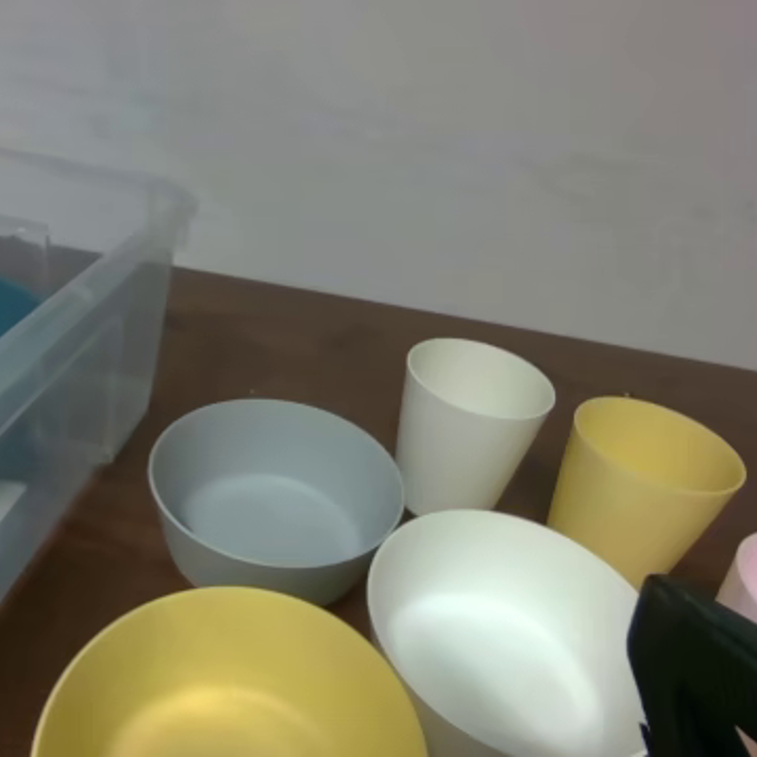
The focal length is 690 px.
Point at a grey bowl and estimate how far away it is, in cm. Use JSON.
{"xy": [274, 480], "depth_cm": 38.0}
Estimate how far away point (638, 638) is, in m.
0.094
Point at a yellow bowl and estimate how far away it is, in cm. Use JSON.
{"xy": [228, 673], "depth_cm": 26.2}
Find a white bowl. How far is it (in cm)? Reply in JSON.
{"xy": [499, 602], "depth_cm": 31.9}
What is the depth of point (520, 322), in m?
0.616
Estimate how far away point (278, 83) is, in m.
0.536
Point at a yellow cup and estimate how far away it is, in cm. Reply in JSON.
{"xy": [625, 522], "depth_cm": 30.6}
